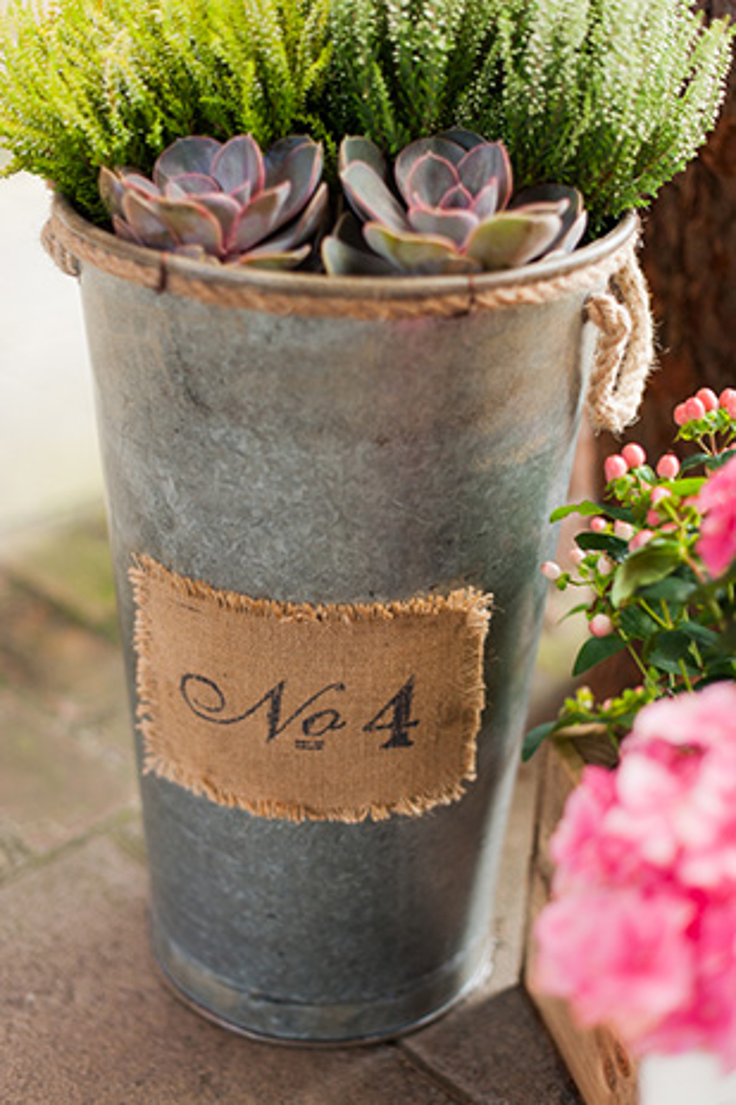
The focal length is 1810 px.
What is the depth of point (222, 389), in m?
0.716
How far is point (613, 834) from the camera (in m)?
0.582
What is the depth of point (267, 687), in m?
0.775
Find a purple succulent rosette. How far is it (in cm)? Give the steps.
Pixel: (446, 210)
Edge pixels: (344, 215), (584, 213)
Size in the image = sqrt((584 - 344)^2 + (215 - 213)^2) = 240 px
Physical size: about 9.2 cm
Distance from the camera = focal length * physical size / size in the image = 1810 * 9.2 / 240 = 69.4 cm
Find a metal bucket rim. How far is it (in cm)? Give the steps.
Pixel: (317, 284)
Edge pixels: (51, 236), (618, 251)
Size in the image = sqrt((618 - 51)^2 + (251 - 236)^2) = 567 px
Physical size: about 21.7 cm
Distance from the camera = focal length * physical size / size in the image = 1810 * 21.7 / 567 = 69.3 cm
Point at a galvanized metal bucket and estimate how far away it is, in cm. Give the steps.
Pixel: (334, 515)
Edge pixels: (334, 279), (334, 1037)
Size in the image = 1037 - 279 = 758 px
Physical size: about 31.3 cm
Distance from the camera = focal length * physical size / size in the image = 1810 * 31.3 / 758 = 74.7 cm
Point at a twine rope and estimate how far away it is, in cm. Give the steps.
Pixel: (470, 296)
Edge pixels: (46, 248), (651, 339)
Size in the image = sqrt((651 - 46)^2 + (339 - 248)^2) = 612 px
Physical size: about 24.8 cm
Distance from the camera = focal length * physical size / size in the image = 1810 * 24.8 / 612 = 73.3 cm
